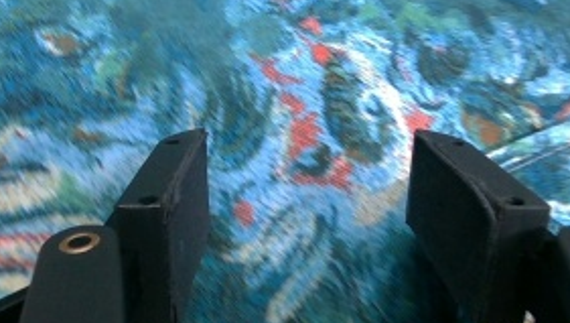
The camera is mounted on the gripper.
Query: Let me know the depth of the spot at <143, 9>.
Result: The camera is 119 mm from the spot at <143, 9>.
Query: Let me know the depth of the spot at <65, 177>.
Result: The camera is 91 mm from the spot at <65, 177>.
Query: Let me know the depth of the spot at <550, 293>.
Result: The camera is 69 mm from the spot at <550, 293>.
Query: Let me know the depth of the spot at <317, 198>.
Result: The camera is 115 mm from the spot at <317, 198>.
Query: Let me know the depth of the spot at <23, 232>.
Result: The camera is 86 mm from the spot at <23, 232>.
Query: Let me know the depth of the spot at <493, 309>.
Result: The camera is 76 mm from the spot at <493, 309>.
